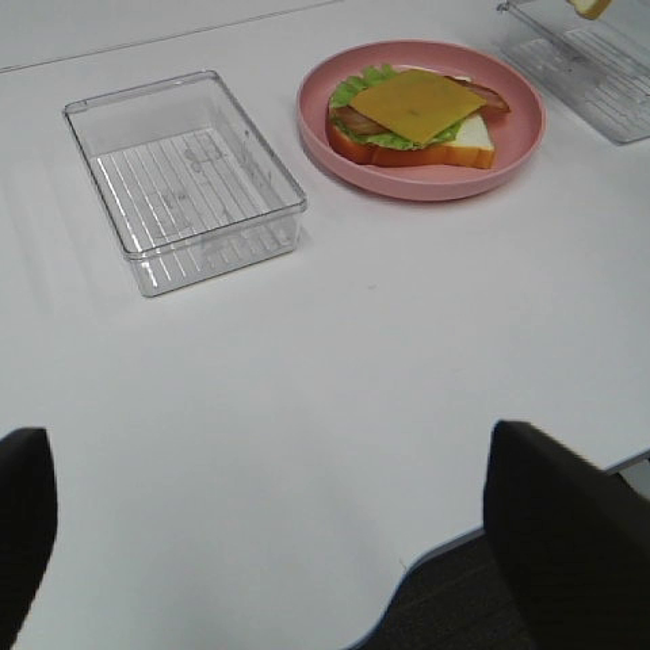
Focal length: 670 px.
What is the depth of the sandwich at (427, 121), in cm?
56.5
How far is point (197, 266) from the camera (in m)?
0.471
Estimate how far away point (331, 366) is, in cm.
43.2
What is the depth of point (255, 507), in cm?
37.1
